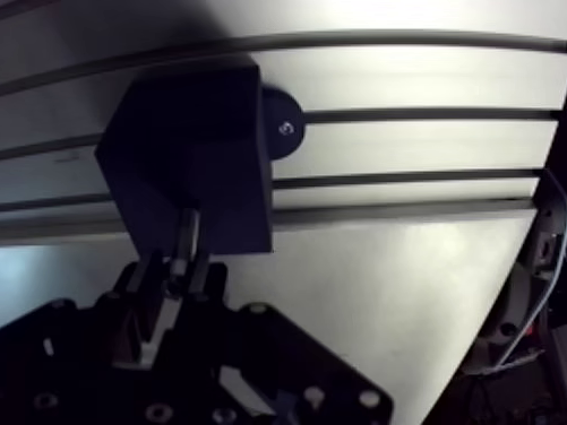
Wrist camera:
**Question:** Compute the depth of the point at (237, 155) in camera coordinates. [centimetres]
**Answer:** approx. 18.8 cm

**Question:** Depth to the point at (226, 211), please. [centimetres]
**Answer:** approx. 20.9 cm

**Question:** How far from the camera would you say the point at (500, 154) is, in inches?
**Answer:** approx. 10.6 in

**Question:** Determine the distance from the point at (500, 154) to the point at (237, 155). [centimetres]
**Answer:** approx. 18.8 cm

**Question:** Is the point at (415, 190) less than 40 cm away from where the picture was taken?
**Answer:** yes

